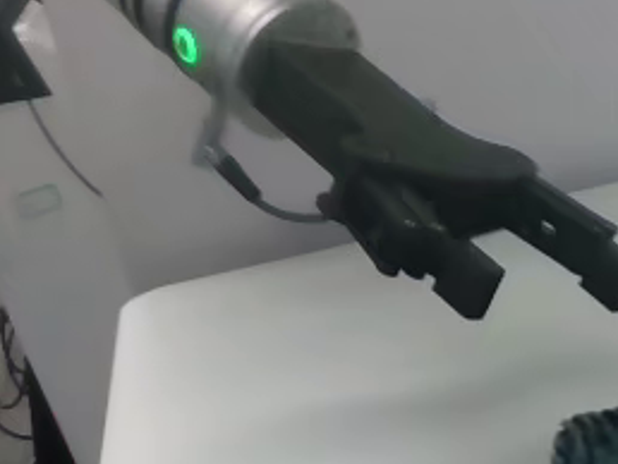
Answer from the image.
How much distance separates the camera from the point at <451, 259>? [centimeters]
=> 49.4 centimeters
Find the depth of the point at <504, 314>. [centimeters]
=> 69.2 centimeters
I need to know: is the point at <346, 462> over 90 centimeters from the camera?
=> no
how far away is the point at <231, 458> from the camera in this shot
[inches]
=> 24.1 inches
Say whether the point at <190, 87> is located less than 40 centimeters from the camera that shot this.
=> no
